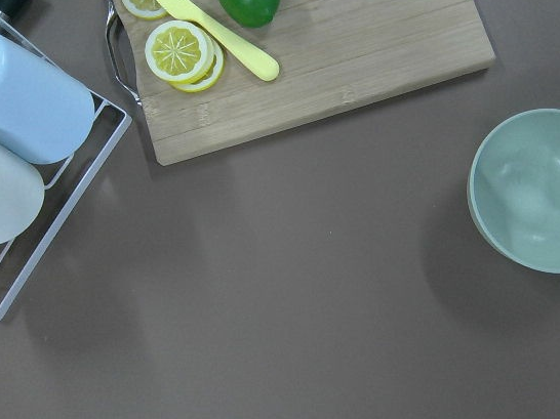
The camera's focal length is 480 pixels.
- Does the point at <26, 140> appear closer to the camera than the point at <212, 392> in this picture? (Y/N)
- Y
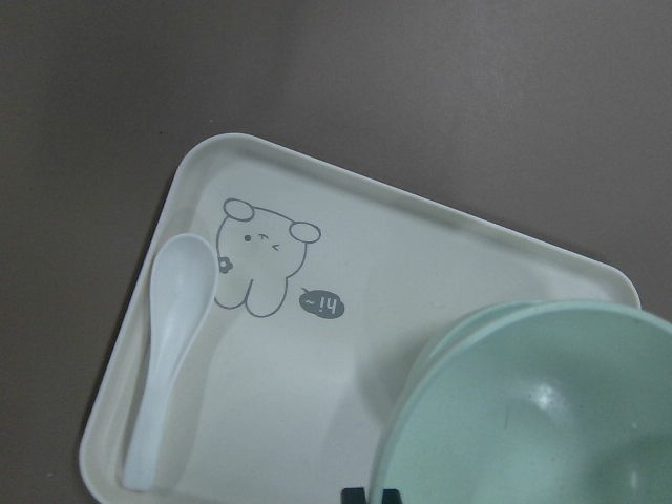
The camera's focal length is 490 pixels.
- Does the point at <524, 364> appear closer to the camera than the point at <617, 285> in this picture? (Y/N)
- Y
